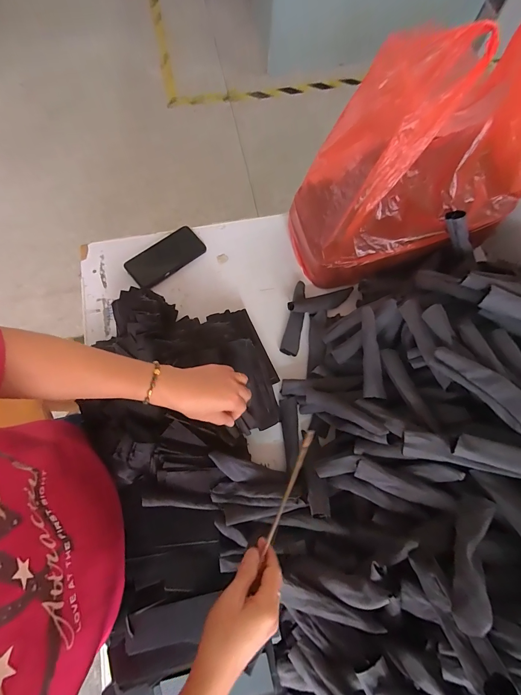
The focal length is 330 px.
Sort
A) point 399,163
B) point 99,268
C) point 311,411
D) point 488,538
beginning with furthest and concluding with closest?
point 99,268 → point 311,411 → point 399,163 → point 488,538

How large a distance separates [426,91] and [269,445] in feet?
1.897

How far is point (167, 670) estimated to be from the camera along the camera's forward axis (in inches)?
17.09

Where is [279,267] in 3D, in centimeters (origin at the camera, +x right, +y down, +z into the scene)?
(4.0, -17.1, 71.0)

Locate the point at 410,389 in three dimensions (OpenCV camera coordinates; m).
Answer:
(0.232, 0.068, 0.514)

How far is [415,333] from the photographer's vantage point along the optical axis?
52.2cm

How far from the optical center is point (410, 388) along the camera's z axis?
0.515 meters

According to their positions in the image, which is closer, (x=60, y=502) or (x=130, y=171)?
(x=60, y=502)

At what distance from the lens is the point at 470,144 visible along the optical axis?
1.727 ft

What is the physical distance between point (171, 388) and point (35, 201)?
2108mm

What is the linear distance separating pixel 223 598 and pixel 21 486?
24.4cm

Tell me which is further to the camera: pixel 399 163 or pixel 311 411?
pixel 311 411

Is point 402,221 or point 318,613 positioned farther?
point 402,221

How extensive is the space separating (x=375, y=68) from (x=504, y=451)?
0.526 meters

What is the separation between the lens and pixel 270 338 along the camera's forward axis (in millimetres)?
645

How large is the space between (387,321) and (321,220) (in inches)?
8.46

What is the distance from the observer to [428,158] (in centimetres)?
58.0

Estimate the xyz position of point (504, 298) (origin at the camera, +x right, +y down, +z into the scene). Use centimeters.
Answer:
(34.0, -6.7, 47.2)

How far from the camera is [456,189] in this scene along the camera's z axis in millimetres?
565

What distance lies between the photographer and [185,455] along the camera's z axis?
20.45 inches

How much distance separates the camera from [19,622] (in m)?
0.208

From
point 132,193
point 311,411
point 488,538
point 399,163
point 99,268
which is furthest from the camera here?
point 132,193

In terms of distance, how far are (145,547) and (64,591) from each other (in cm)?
25.9
